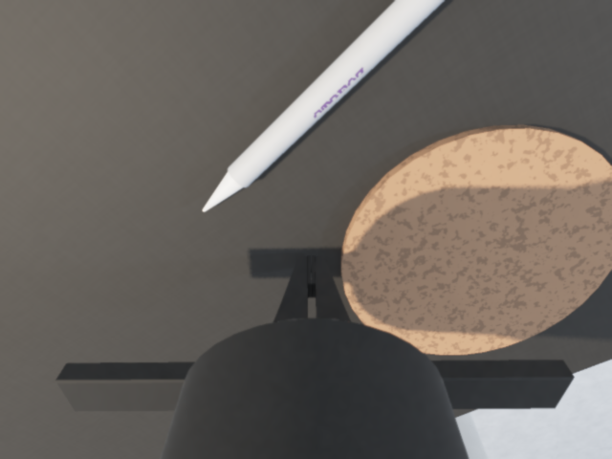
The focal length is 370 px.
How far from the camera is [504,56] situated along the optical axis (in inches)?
4.19

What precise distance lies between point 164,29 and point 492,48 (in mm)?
92

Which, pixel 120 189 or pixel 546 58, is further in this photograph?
pixel 120 189

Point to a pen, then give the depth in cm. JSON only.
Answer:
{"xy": [324, 93], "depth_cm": 10.3}

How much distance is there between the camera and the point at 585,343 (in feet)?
0.557

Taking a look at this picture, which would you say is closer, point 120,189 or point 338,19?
point 338,19

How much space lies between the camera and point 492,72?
0.109 m

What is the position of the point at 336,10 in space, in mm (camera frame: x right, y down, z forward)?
(8, -59, 100)

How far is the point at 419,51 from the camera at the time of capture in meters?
0.106

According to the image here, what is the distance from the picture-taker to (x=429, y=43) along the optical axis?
0.105 meters

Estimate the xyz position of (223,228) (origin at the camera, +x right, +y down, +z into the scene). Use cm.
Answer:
(-3.0, -0.1, 13.7)

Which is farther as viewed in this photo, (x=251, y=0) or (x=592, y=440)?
(x=592, y=440)

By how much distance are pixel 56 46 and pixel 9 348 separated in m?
0.141

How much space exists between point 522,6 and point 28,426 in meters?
0.289

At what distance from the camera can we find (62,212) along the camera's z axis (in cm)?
13.3

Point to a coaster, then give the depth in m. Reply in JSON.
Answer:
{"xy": [481, 239], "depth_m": 0.135}

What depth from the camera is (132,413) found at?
0.650ft

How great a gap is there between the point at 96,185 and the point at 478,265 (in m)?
0.140

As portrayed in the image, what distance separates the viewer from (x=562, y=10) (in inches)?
3.95
